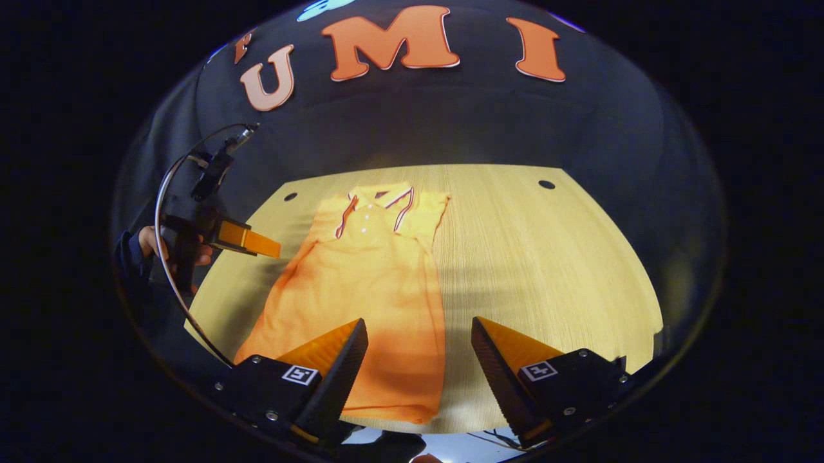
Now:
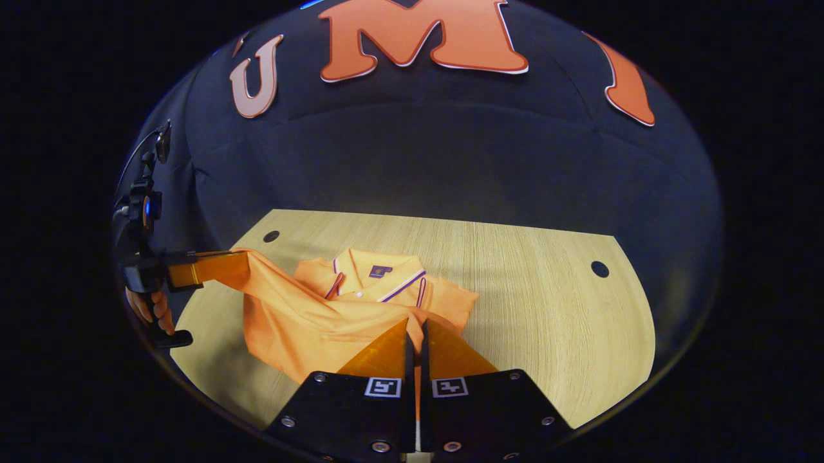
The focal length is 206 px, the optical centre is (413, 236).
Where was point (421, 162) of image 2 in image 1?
[401, 126]
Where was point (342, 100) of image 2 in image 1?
[345, 92]
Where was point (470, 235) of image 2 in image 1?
[442, 172]
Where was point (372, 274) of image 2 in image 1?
[376, 196]
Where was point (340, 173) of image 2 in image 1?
[345, 141]
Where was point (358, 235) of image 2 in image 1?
[362, 182]
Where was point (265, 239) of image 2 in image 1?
[286, 199]
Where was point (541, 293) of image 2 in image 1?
[496, 195]
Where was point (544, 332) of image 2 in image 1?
[502, 213]
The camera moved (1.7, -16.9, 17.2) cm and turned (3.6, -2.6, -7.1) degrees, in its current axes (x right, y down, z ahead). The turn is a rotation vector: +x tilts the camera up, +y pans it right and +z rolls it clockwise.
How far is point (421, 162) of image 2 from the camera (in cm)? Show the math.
Match in image 1: (401, 126)
Lens distortion: too large to triangulate
Depth by eye ≈ 37.7 cm
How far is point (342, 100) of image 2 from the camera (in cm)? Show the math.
Match in image 1: (345, 92)
Lens distortion: too large to triangulate
Depth by eye ≈ 29.0 cm
